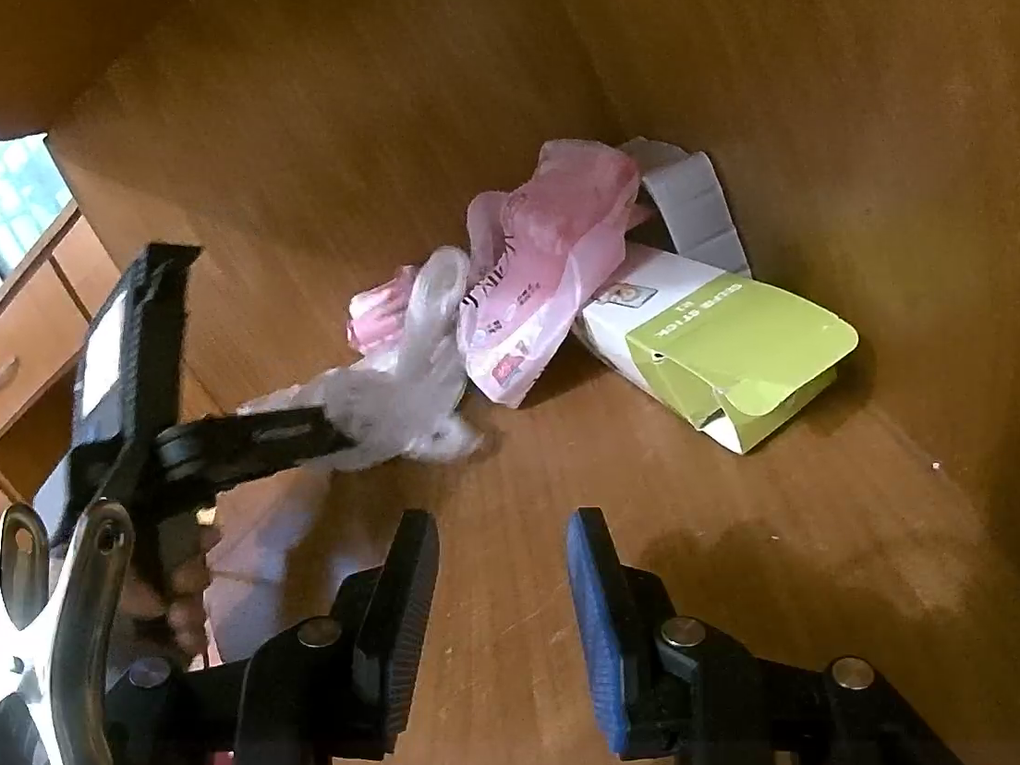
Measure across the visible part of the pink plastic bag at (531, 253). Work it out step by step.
True span ≈ 12.5 cm
Edge pixels: (462, 349), (608, 147)
Apparent span = √((608 − 462)² + (349 − 147)²) = 249 px
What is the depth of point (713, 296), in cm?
20.2
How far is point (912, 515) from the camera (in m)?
0.135
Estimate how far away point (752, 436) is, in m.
0.185
